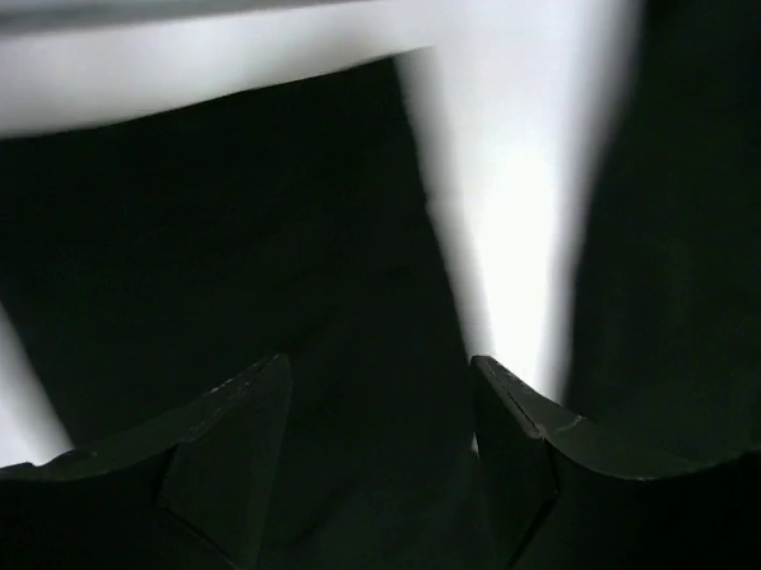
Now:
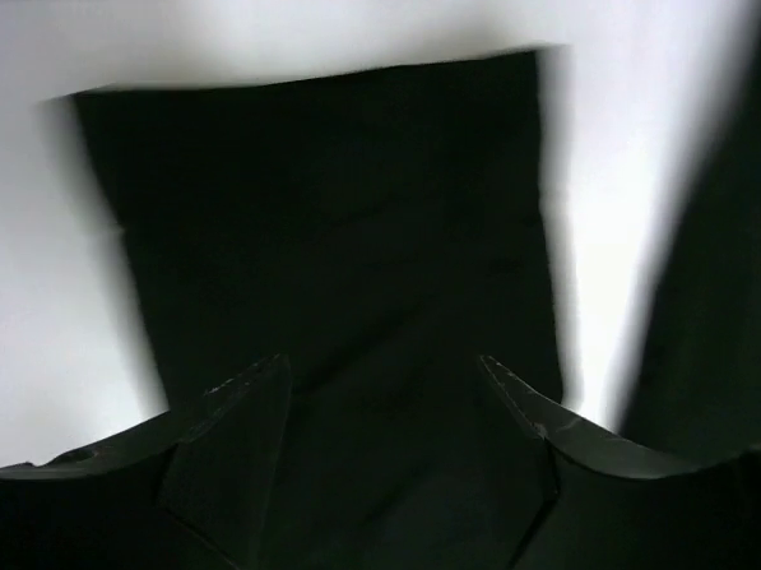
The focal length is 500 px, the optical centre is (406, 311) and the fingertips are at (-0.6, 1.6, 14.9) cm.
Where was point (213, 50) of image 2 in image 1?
[61, 92]
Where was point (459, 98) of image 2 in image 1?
[326, 112]
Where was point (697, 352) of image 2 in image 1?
[624, 339]
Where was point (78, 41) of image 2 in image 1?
out of view
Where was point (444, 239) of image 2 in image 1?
[330, 253]
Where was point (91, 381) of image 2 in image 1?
out of view
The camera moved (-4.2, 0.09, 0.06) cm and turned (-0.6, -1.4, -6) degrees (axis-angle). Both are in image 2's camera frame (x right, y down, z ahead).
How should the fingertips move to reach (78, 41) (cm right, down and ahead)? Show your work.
Same point in image 1: out of view, so can't triangulate
Depth by eye ≈ 18.5 cm
Right of the camera ≈ -12.3 cm
Down from the camera ≈ -10.1 cm
From the fingertips = (right, down, depth) - fingertips = (-12.3, -10.1, 18.5) - (-0.6, 1.6, 14.9) = (-11.7, -11.7, 3.6) cm
Between the fingers? no
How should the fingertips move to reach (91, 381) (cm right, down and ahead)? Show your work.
Same point in image 1: out of view, so can't triangulate
Depth by eye ≈ 22.0 cm
Right of the camera = (x - centre x) × depth / focal length = (91 - 406) × 22.0 / 500 = -13.9 cm
Down from the camera = (y - centre y) × depth / focal length = (381 - 311) × 22.0 / 500 = 3.1 cm
From the fingertips = (right, down, depth) - fingertips = (-13.9, 3.1, 22.0) - (-0.6, 1.6, 14.9) = (-13.3, 1.5, 7.1) cm
Between the fingers? no
